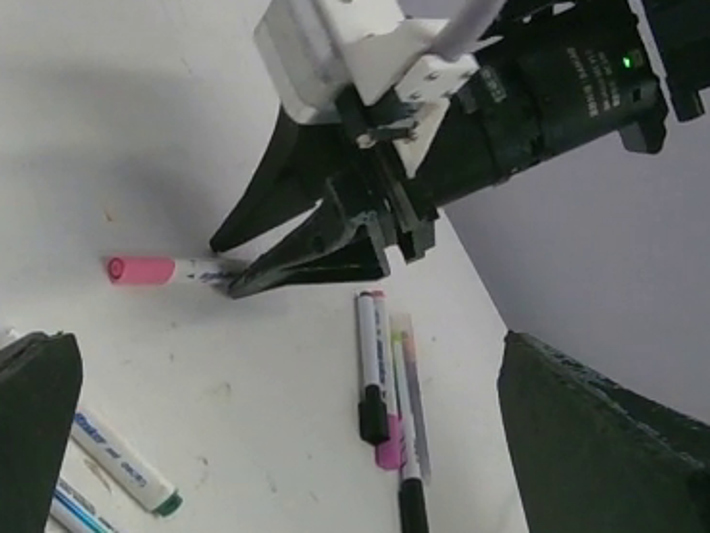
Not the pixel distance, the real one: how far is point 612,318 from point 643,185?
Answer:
4.8in.
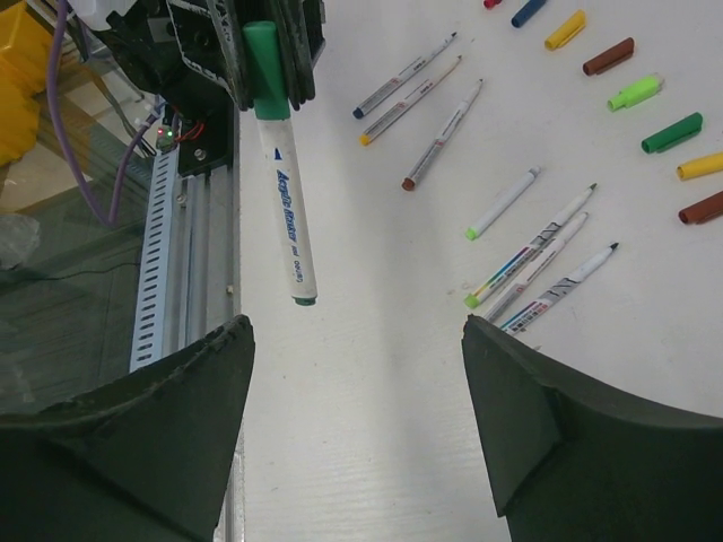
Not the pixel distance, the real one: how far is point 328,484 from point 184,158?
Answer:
15.5in.
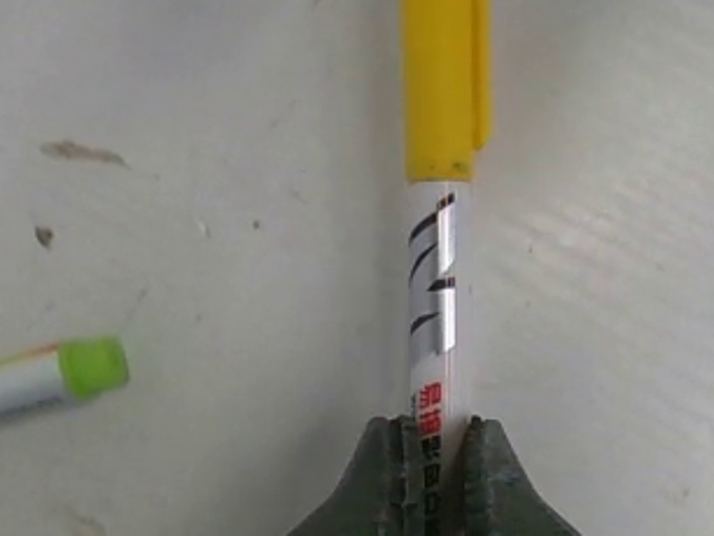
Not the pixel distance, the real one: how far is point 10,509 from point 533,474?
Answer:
3.7in.
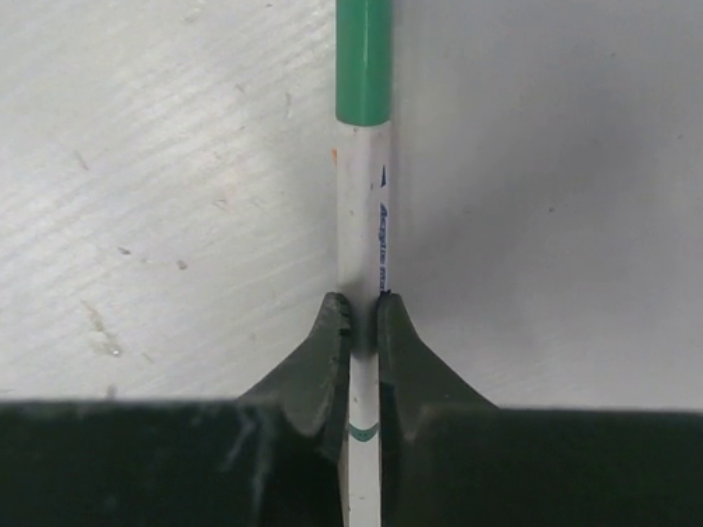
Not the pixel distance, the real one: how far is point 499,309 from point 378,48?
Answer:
3.0in.
